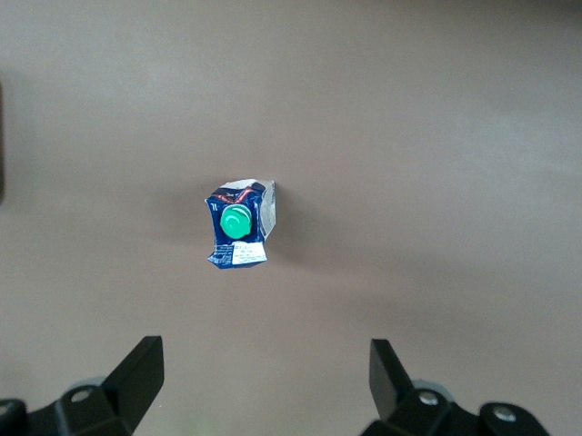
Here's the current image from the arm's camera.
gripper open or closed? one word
Open

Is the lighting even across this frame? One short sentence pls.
No, the light is soft but uneven, with the top right corner noticeably darker.

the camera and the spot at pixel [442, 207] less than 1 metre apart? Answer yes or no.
yes

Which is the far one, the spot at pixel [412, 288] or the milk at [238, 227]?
As for the spot at pixel [412, 288] and the milk at [238, 227], the farther away is the spot at pixel [412, 288].

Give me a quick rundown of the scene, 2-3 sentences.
A small, mostly blue carton with a green screw cap sits on a plain greyish-beige surface. Two black gripper fingers come in from the bottom left and bottom right corners. Part of something dark is cut off at the left edge.

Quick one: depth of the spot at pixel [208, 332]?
From the lens, the spot at pixel [208, 332] is about 0.592 metres away.

